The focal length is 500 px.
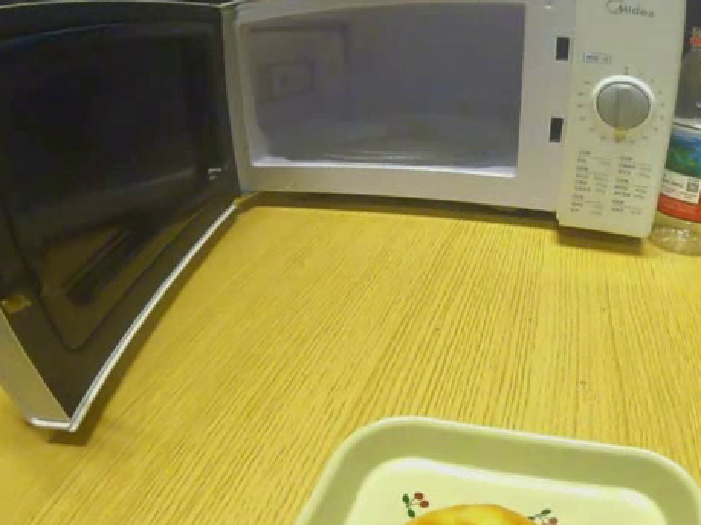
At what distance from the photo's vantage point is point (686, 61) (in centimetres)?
29.6

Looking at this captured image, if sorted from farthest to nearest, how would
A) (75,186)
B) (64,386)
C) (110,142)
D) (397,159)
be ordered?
1. (397,159)
2. (110,142)
3. (75,186)
4. (64,386)

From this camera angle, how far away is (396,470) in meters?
0.198

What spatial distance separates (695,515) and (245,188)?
1.562 feet

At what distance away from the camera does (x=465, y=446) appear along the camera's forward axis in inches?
7.59

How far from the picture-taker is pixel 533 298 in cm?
31.6

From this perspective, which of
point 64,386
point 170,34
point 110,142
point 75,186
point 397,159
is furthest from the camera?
point 397,159

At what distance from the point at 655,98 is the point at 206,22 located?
368mm

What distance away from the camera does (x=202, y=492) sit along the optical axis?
0.671 feet

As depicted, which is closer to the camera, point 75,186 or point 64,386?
point 64,386

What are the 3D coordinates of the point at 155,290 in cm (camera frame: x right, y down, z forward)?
(-13.6, 1.6, 32.8)

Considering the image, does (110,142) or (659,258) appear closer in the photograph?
(110,142)

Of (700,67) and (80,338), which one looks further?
(700,67)

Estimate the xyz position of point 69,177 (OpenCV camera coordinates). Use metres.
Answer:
(-0.159, -0.061, 0.245)

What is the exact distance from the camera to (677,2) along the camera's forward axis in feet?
0.802

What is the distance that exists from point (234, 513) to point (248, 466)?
1.19 inches

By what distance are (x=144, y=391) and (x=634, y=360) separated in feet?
0.967

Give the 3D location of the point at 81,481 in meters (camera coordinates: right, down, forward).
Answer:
(-0.156, 0.122, 0.220)

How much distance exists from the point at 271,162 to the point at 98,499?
0.374m

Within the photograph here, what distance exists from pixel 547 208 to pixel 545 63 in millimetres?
138

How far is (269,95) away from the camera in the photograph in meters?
0.456

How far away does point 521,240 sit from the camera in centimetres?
39.0

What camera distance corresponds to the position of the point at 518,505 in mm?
171
